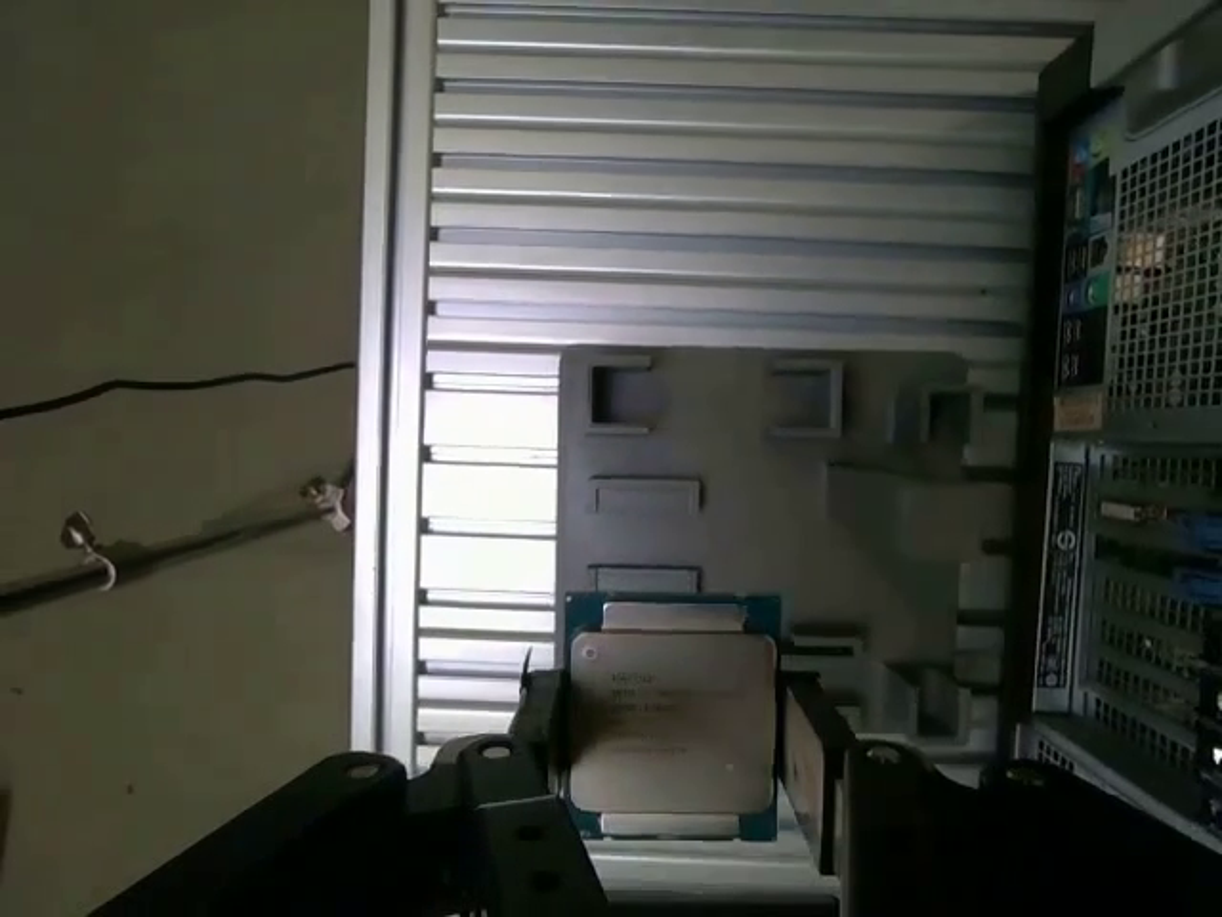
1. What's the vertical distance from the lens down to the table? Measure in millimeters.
roughly 410 mm
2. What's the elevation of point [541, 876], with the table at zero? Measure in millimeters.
roughly 327 mm
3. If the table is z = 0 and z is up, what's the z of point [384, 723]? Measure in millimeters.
roughly 0 mm
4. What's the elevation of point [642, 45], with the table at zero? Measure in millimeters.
roughly 0 mm
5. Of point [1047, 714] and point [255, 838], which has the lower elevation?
point [1047, 714]
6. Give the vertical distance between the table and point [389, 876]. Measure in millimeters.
roughly 310 mm
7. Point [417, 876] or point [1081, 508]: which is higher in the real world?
point [417, 876]
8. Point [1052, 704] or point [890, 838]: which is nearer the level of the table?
point [1052, 704]
